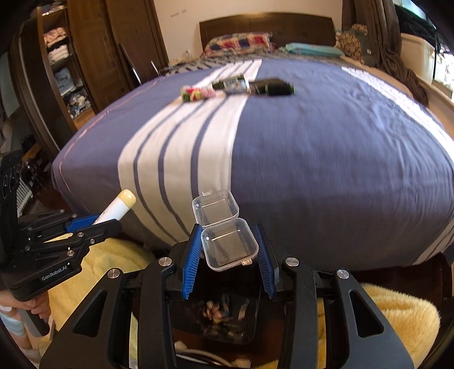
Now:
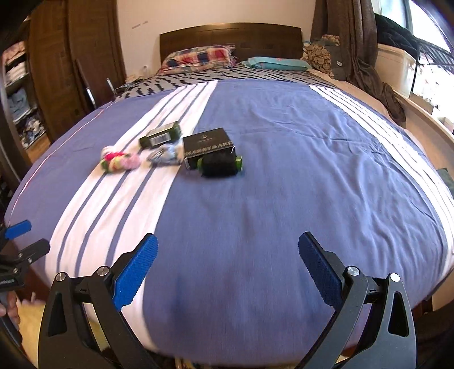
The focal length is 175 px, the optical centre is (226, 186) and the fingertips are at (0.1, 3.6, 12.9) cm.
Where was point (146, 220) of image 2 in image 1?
[233, 111]
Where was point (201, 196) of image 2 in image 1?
[270, 102]
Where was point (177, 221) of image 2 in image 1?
[256, 109]
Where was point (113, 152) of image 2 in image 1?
[193, 88]
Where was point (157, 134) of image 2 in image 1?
[228, 79]
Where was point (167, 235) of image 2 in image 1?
[251, 114]
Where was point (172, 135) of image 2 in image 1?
[239, 81]
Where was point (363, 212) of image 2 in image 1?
[377, 121]
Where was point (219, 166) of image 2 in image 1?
[280, 88]
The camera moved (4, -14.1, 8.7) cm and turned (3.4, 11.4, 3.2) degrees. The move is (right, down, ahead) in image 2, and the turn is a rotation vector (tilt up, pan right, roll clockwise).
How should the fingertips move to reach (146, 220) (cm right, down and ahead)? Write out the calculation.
Same point in image 1: (233, 111)
Lens distortion: too large to triangulate
Depth ≈ 17.6 cm
Right of the camera ≈ -8.8 cm
Down from the camera ≈ 3.6 cm
From the fingertips = (right, down, depth) - fingertips = (-8.8, 3.6, 17.6) - (0.1, 3.6, 12.9) = (-8.9, 0.0, 4.7) cm
Between the fingers? no
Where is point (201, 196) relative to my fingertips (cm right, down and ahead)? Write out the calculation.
Same point in image 1: (270, 102)
Lens distortion: too large to triangulate
Depth ≈ 19.7 cm
Right of the camera = (x - centre x) * depth / focal length = (201 - 226) * 19.7 / 175 = -2.8 cm
Down from the camera = (y - centre y) * depth / focal length = (196 - 186) * 19.7 / 175 = 1.1 cm
From the fingertips = (right, down, depth) - fingertips = (-2.8, 1.1, 19.7) - (0.1, 3.6, 12.9) = (-2.9, -2.5, 6.8) cm
Between the fingers? no
